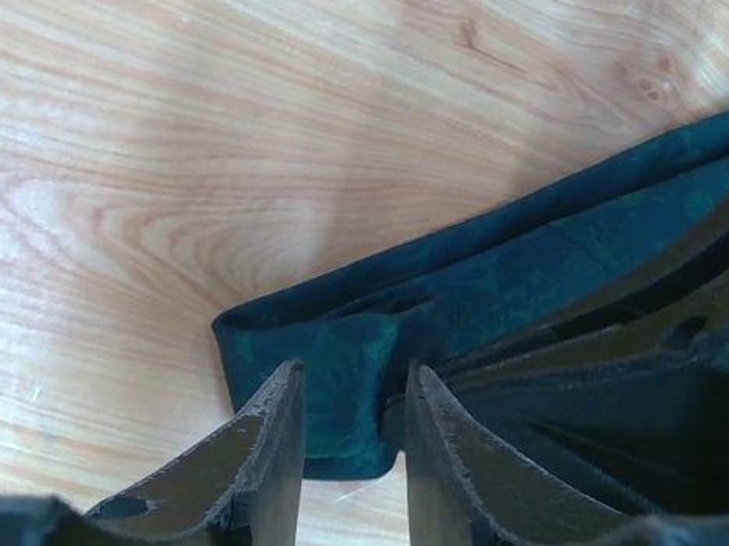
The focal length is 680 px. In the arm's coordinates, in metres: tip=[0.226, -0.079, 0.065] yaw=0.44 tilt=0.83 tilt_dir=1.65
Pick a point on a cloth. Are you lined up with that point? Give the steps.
Cloth: at (467, 284)
Going straight down, the gripper lands at: (321, 354)
Error right in the picture ≈ 0.054 m
Error up in the picture ≈ 0.014 m
Picture right, in the arm's axes = (cos(yaw), sin(yaw)) = (cos(0.44), sin(0.44)) = (0.905, 0.426)
Picture up, in the arm's axes = (-sin(yaw), cos(yaw)) = (-0.426, 0.905)
Move = error right × picture right + error up × picture up = 0.054 × (0.905, 0.426) + 0.014 × (-0.426, 0.905) = (0.043, 0.036) m
New position = tip + move = (0.226, -0.079) + (0.043, 0.036) = (0.269, -0.043) m
Length of the move = √(0.043² + 0.036²) = 0.056 m
Lined up (within 0.02 m)? 0.056 ≥ 0.02, so no
